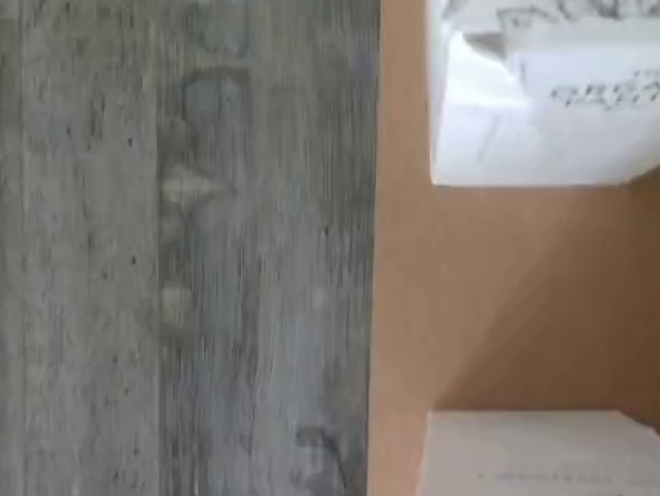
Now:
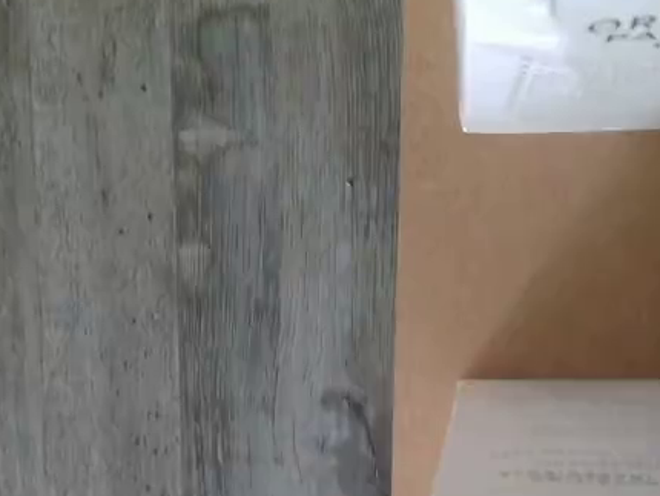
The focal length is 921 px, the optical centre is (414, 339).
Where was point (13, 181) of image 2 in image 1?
[2, 227]
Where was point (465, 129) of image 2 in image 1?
[435, 182]
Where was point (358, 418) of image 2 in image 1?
[331, 453]
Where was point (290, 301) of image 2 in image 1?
[267, 341]
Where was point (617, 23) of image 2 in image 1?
[575, 90]
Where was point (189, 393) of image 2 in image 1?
[168, 430]
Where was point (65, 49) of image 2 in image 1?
[56, 104]
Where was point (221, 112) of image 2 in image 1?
[204, 165]
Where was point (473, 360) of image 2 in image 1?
[444, 393]
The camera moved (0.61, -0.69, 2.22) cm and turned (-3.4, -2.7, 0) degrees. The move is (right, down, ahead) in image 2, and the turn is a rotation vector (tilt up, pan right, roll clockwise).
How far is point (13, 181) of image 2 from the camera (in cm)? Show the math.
Same point in image 1: (2, 227)
Lens distortion: small
Without the rotation = (2, 227) rotated by (3.4, 2.7, 0) degrees = (50, 174)
Shift in x = 50 - 13 = 37 px
Pixels from centre = 50 - 414 = -364 px
Depth = (focal length * move right - pixels from centre * move ahead) / shift = (921 * 0.61 - (-364) * 2.22) / 37 = (561.81 - (-808.08)) / 37 = 1369.89 / 37 = 37.0 cm
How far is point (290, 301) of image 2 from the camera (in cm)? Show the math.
Same point in image 1: (267, 341)
Lens distortion: small
Without the rotation = (267, 341) rotated by (3.4, 2.7, 0) degrees = (311, 286)
Shift in x = 311 - 290 = 21 px
Pixels from centre = 311 - 414 = -103 px
Depth = (focal length * move right - pixels from centre * move ahead) / shift = (921 * 0.61 - (-103) * 2.22) / 21 = (561.81 - (-228.66)) / 21 = 790.47 / 21 = 37.6 cm
